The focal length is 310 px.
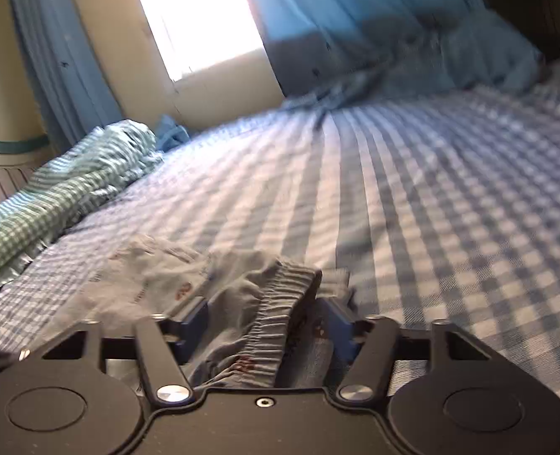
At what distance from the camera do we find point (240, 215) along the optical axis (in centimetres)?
42.1

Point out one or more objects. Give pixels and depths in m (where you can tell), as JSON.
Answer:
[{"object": "bright window", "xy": [195, 3]}, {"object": "blue curtain", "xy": [346, 3], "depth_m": 0.975}]

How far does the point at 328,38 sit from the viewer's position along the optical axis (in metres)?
1.068

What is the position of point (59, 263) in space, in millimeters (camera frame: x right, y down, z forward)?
(-447, 73, 519)

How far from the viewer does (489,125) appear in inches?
16.79

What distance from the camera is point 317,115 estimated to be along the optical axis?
0.822 m

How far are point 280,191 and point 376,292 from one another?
0.261 m

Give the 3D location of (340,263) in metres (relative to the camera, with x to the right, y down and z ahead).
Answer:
(0.051, 0.030, 0.259)

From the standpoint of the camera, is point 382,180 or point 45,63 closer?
point 382,180

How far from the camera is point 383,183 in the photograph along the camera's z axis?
36.3 centimetres

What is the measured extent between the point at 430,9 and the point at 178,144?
1.194 m

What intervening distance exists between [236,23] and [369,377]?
1.431 meters

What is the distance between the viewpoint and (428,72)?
2.643 feet

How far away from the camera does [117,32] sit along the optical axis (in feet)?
3.738

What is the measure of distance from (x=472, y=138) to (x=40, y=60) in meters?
1.787

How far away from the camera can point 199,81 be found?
48.98 inches

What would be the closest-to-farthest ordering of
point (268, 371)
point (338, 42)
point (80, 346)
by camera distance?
point (80, 346), point (268, 371), point (338, 42)

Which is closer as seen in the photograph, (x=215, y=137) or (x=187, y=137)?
(x=215, y=137)
